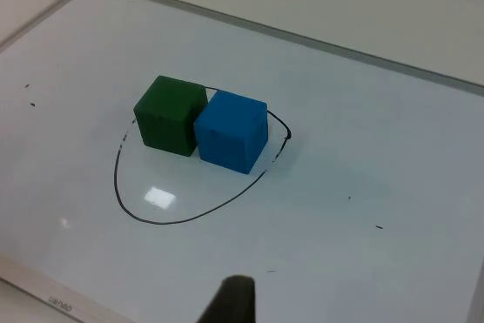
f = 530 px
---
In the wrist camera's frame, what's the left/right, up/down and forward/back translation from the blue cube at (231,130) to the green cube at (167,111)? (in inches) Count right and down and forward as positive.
-2.3, -0.7, 0.6
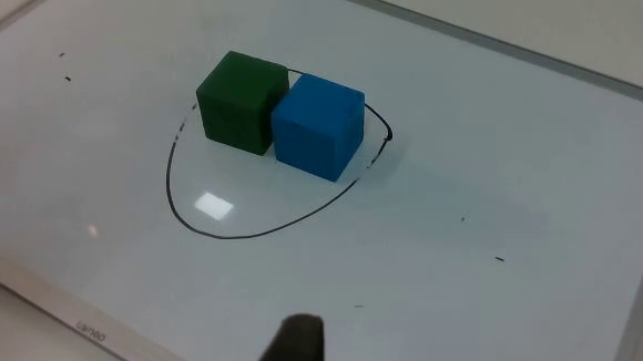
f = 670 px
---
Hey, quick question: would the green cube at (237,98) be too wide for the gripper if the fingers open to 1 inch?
Yes
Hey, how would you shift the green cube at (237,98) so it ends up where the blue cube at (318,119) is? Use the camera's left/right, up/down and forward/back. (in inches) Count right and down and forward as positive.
2.3, 0.7, -0.6
